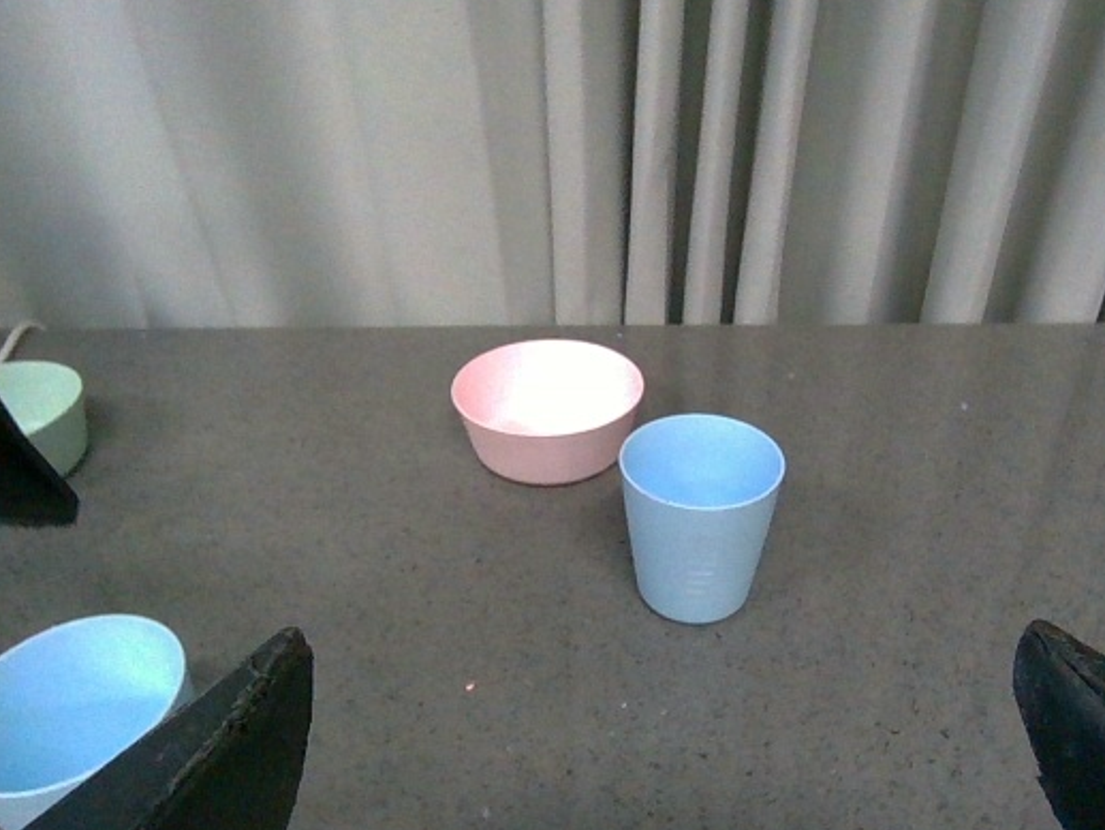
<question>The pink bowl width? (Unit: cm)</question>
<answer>11.6 cm.</answer>
